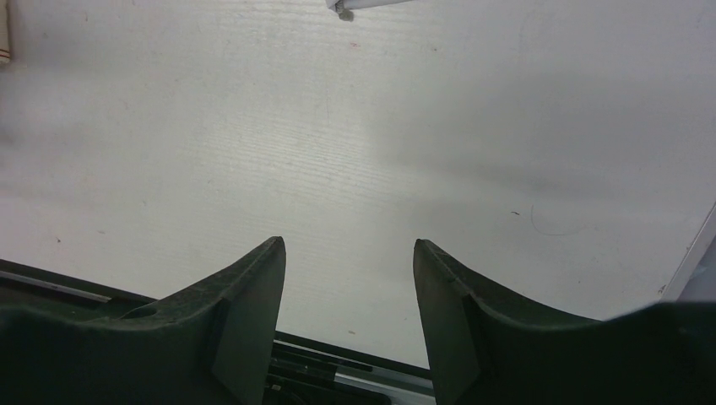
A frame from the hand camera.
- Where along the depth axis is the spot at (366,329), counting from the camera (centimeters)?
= 29.0
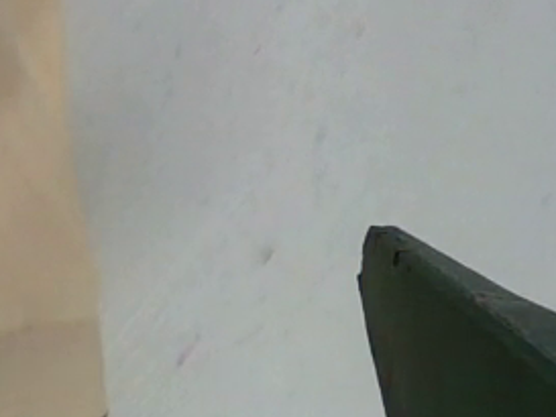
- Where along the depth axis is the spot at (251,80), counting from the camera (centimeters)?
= 28.0
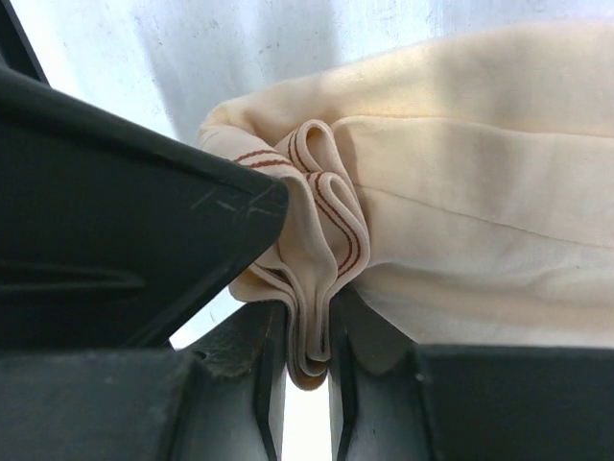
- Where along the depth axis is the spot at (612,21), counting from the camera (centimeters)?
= 7.6
